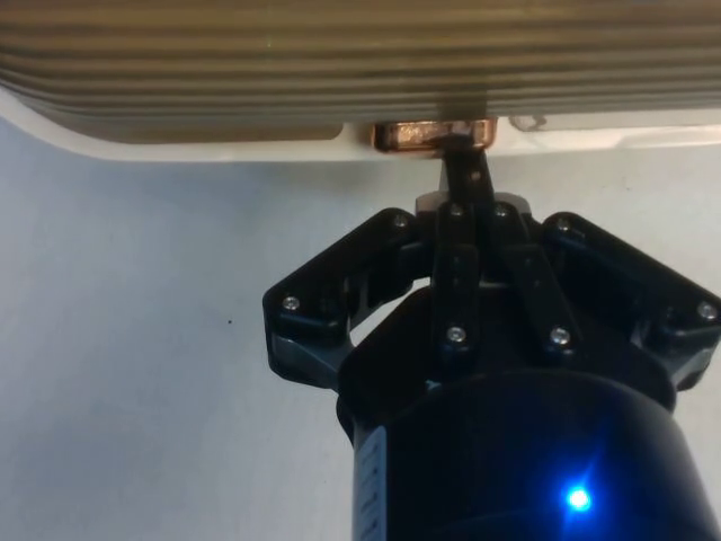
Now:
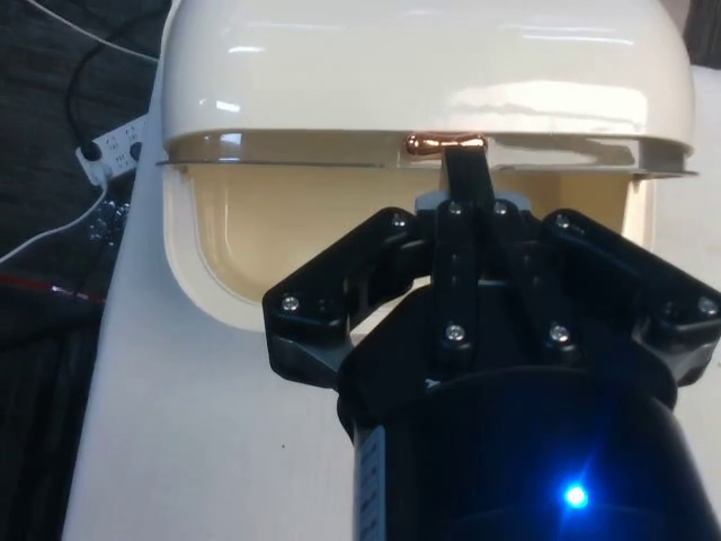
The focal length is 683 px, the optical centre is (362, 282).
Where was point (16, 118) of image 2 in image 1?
out of view
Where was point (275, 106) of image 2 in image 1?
out of view
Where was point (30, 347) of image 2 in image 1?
out of view
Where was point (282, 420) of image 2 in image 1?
[222, 283]
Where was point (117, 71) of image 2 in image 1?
out of view
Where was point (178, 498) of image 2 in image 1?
[82, 393]
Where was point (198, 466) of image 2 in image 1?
[105, 349]
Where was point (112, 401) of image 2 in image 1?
out of view
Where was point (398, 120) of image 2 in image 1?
out of view
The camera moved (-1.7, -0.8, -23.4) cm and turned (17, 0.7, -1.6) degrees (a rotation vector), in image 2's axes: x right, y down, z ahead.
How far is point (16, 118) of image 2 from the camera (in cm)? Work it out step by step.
Match in image 1: out of view, so can't triangulate
Depth ≈ 138.7 cm
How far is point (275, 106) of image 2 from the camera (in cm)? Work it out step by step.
Match in image 1: out of view, so can't triangulate
Depth ≈ 35.3 cm
